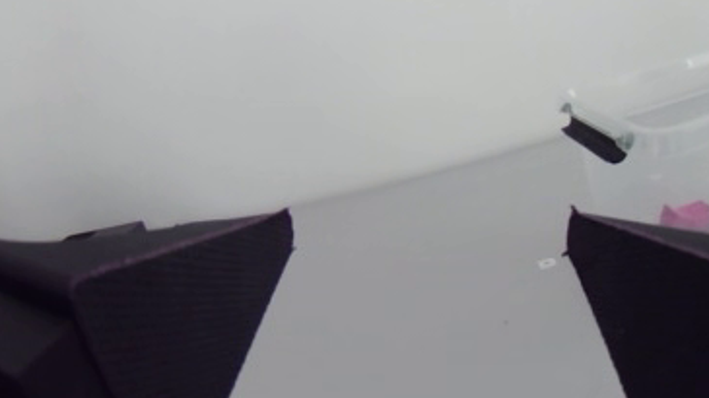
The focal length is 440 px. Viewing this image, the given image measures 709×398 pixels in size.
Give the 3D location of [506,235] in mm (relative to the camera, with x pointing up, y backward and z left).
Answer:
(-50, -519, -183)

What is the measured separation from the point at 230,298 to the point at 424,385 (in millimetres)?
303

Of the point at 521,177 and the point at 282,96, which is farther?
the point at 282,96

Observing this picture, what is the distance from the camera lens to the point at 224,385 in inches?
3.20

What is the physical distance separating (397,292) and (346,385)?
14.3 cm

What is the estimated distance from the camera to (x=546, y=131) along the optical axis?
770mm

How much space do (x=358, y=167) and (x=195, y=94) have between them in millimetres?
341

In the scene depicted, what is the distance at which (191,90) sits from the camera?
78.2 cm

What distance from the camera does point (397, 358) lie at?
0.39 metres

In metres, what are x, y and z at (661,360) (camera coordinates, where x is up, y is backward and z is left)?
(-0.032, -0.061, -0.052)

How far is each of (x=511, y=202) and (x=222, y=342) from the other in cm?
57.0

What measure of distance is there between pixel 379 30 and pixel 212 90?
331 mm

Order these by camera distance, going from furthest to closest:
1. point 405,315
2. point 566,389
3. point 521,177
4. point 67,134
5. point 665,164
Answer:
point 67,134
point 521,177
point 405,315
point 566,389
point 665,164

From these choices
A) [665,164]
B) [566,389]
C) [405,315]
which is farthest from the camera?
[405,315]

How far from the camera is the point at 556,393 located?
0.923 ft

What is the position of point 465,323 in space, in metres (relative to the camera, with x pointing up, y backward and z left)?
(-0.121, -0.398, -0.100)

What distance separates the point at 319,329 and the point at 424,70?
487 mm

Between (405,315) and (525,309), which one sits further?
(405,315)

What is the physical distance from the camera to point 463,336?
0.38 meters

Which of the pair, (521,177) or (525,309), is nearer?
(525,309)

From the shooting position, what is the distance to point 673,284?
5.8 cm

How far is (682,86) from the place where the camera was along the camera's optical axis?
346 millimetres

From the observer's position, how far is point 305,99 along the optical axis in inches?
30.51
